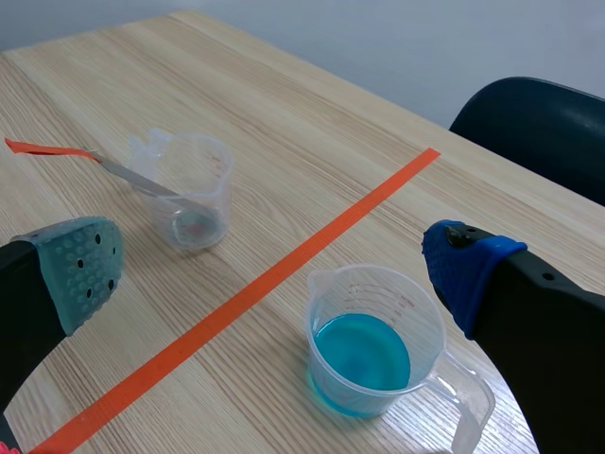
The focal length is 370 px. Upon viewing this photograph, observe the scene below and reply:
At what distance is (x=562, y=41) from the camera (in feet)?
3.44

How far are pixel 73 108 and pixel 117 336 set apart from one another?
0.39 meters

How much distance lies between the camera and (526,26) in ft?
3.27

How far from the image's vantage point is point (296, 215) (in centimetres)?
42.1

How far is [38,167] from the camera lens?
44.4cm

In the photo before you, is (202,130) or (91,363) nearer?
(91,363)

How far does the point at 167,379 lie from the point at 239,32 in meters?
0.70

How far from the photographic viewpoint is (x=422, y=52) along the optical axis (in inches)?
39.30

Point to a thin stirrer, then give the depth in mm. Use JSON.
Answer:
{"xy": [132, 176], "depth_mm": 326}

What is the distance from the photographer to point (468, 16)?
949mm

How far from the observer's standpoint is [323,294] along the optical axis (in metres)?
0.27

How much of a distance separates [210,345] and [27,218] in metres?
0.26

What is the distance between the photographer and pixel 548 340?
0.07 metres

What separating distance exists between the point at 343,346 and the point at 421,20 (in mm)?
925

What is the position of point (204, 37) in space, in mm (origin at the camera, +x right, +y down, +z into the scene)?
(-206, -373, 730)

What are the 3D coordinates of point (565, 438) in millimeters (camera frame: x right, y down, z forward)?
(49, 40, 69)

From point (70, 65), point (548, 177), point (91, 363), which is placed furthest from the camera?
point (70, 65)

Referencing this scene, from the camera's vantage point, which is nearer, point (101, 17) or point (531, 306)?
point (531, 306)
